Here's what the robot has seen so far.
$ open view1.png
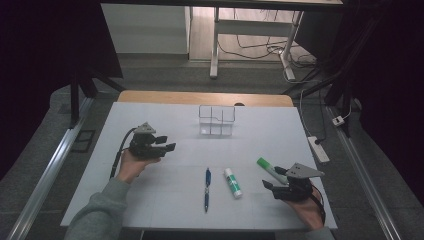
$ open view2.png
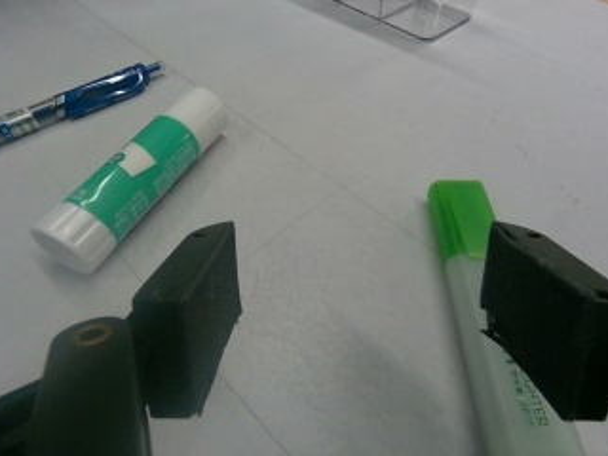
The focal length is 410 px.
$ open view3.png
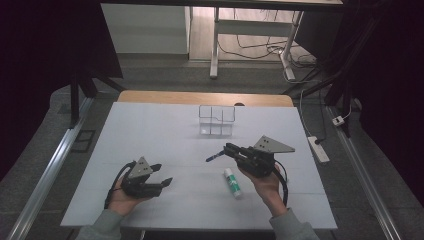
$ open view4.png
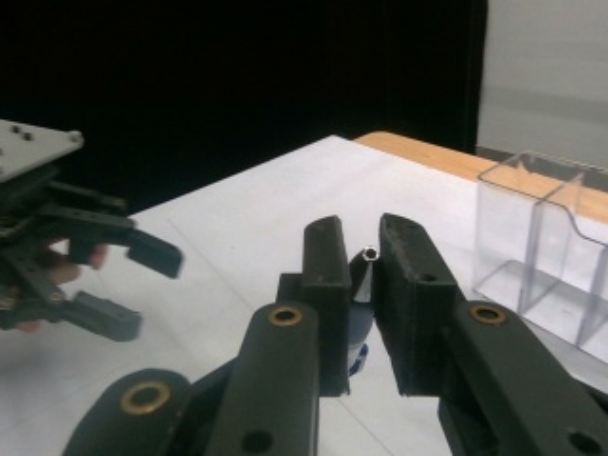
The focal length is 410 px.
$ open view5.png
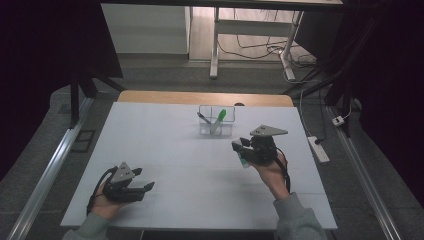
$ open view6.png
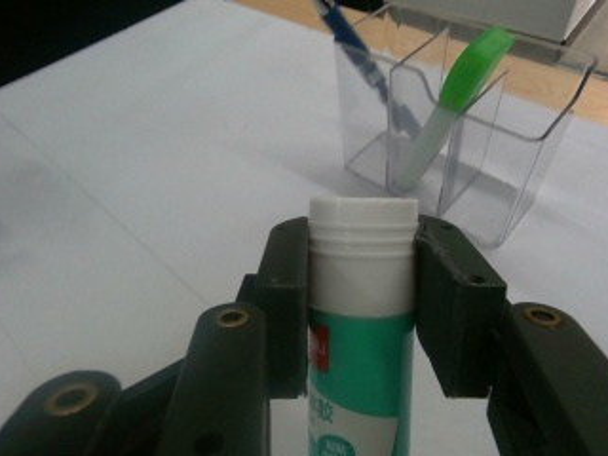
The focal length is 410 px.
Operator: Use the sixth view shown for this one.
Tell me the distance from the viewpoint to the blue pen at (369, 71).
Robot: Looks like 0.230 m.
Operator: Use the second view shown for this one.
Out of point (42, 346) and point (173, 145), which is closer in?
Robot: Point (42, 346) is closest.
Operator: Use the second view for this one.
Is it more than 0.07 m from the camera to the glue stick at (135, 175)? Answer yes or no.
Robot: yes
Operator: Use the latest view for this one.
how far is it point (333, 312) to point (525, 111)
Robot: About 0.207 m, straight-line.
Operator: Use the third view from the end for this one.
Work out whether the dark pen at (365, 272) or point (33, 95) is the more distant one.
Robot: I think point (33, 95).
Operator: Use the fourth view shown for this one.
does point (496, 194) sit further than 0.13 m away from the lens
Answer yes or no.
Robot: yes
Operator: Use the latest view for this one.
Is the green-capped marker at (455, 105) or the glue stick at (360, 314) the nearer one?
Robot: The glue stick, by the look of it.
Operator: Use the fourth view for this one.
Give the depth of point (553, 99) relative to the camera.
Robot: Estimated at 1.580 m.
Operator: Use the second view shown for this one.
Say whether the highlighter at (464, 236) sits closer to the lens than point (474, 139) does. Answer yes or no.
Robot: yes
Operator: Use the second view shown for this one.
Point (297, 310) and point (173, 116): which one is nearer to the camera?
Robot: I'd say point (297, 310).
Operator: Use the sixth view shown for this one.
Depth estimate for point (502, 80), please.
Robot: Depth: 0.228 m.
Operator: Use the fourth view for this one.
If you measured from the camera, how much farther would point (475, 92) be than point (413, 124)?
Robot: Around 0.288 m deeper.
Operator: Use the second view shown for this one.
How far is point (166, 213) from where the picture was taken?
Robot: The camera is 0.184 m from point (166, 213).
